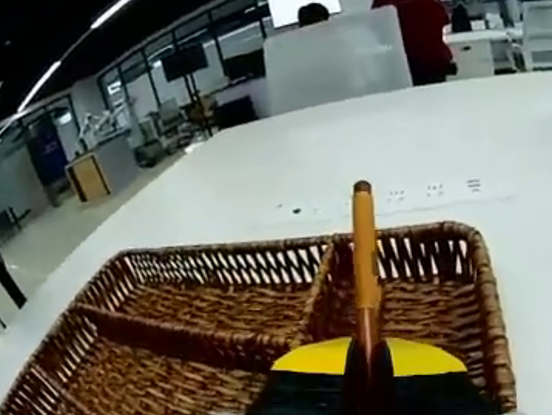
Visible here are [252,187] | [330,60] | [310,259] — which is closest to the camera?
[310,259]

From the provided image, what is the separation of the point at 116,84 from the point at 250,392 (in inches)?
259.80

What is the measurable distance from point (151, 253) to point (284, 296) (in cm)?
14.7

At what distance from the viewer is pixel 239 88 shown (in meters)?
3.956

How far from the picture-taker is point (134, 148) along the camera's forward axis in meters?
4.976

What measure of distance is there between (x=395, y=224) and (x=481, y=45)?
2469 mm

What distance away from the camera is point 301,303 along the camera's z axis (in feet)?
0.771

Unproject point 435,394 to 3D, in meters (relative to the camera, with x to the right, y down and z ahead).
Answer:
(0.037, 0.048, 0.066)

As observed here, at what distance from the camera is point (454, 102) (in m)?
0.574

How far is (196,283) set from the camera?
307 mm

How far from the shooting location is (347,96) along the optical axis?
940 mm

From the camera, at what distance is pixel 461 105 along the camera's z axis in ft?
1.780

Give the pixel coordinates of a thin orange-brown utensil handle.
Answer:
(363,250)

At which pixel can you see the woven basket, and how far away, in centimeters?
[128, 366], 24.1 centimeters

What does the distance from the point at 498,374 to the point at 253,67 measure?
451.3cm

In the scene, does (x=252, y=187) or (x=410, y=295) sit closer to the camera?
(x=410, y=295)

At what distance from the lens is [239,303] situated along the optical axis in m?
0.263

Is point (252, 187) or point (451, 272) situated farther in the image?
point (252, 187)

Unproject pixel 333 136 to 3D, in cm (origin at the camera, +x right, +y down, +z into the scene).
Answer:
(10.7, -13.6, 60.8)
